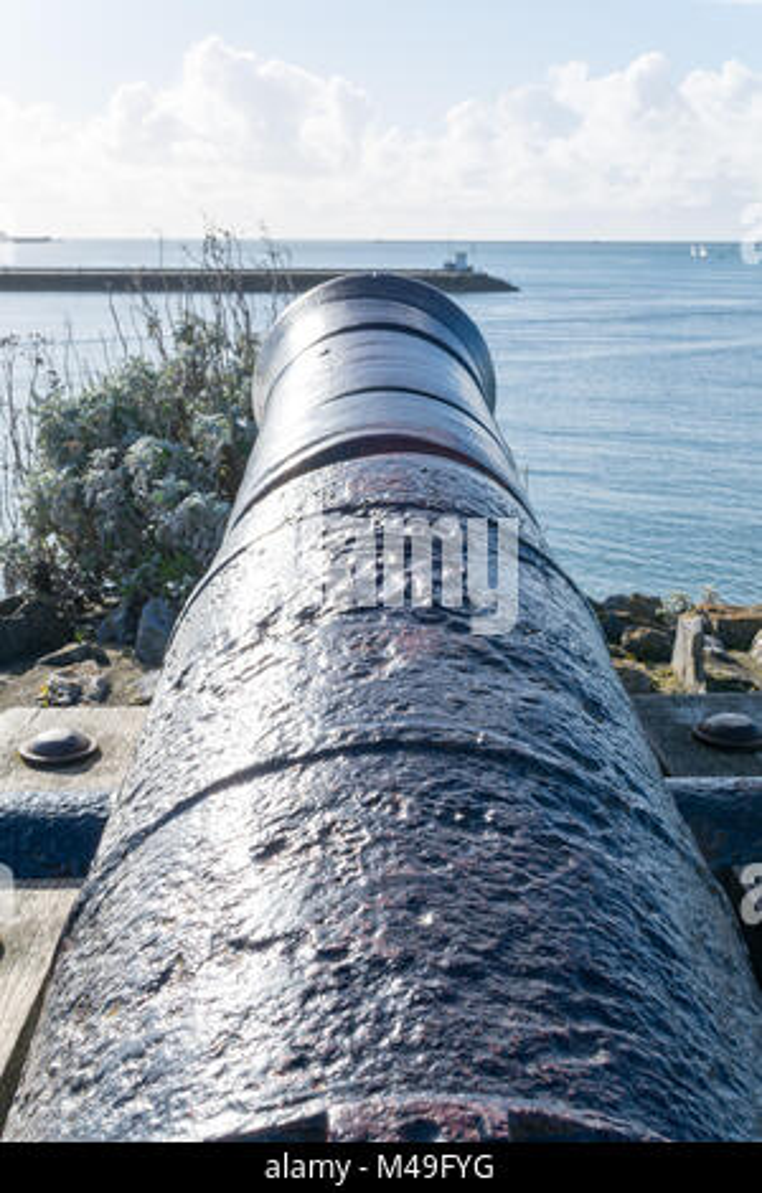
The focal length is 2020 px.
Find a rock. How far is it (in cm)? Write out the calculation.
Position in the image: (689, 653)
Edge pixels: (689, 615), (694, 694)
Size in the image = sqrt((694 - 689)^2 + (694 - 615)^2) = 79 px
Real size: about 15.4 cm
Distance from the camera = focal length * real size / size in the image = 2020 * 15.4 / 79 = 393.8 cm
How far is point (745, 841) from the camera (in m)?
1.933
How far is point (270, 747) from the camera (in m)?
1.520
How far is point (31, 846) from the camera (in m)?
1.933
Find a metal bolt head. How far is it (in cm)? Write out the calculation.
Position in the image: (59, 747)
Edge pixels: (19, 752), (95, 742)
Size in the image = sqrt((95 - 19)^2 + (752 - 742)^2) = 77 px
Real size: about 9.4 cm
Distance from the camera = focal length * real size / size in the image = 2020 * 9.4 / 77 = 246.6 cm
